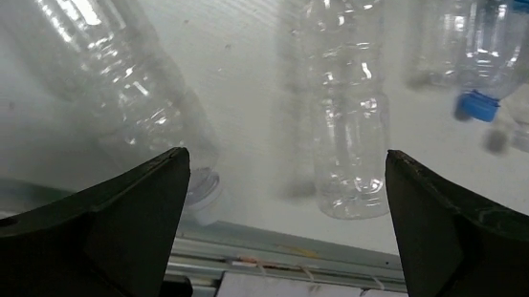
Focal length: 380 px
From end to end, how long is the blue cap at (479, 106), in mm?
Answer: 36 mm.
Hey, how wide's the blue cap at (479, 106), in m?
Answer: 0.025 m.
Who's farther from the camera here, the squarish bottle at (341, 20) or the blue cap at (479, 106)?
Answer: The blue cap.
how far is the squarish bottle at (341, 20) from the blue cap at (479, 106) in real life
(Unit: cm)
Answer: 17.7 cm.
